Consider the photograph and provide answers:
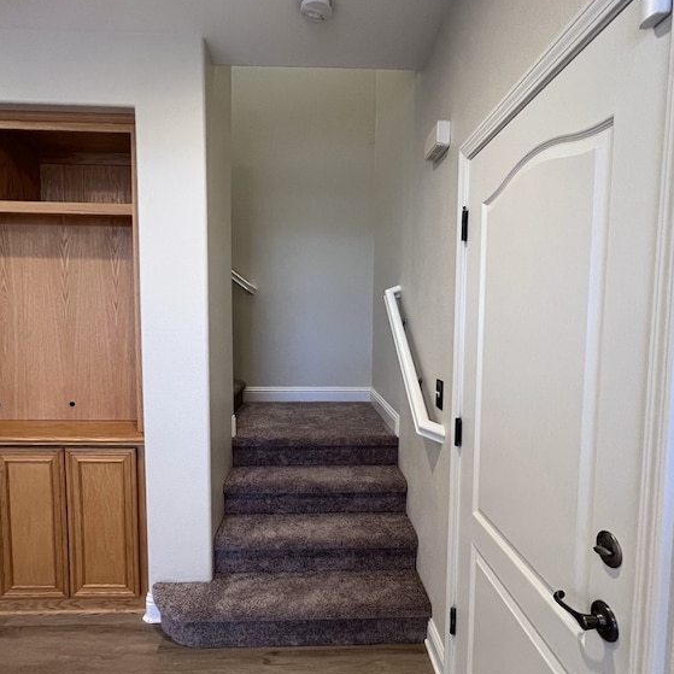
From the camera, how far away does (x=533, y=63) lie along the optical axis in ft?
3.57

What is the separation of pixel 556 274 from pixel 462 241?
60 cm

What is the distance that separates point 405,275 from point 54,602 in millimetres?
2462

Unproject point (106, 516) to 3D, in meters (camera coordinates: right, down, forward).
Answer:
(-1.12, 0.87, 2.06)

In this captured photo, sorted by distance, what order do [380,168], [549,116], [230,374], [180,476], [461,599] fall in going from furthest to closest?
[380,168]
[230,374]
[180,476]
[461,599]
[549,116]

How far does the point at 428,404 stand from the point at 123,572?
1689mm

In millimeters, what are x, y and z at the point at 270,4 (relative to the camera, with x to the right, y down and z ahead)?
(-258, -1284, 1730)

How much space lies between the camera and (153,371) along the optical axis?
1.97 metres

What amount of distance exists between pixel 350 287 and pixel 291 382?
98cm

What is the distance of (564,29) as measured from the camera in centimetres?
95

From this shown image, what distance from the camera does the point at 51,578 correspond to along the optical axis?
206 centimetres

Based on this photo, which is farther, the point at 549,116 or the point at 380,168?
the point at 380,168

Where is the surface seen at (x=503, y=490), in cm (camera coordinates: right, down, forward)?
(47, 43, 123)

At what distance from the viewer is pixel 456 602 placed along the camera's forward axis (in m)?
1.59

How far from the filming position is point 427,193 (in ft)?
6.77

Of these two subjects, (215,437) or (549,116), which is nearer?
(549,116)

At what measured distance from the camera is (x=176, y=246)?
196 centimetres

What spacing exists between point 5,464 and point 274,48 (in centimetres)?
231

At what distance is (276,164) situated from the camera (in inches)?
148

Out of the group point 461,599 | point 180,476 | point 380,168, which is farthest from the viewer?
point 380,168

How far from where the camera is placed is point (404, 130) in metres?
2.66

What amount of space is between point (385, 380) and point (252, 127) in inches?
94.8

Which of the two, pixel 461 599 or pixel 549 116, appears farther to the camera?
pixel 461 599
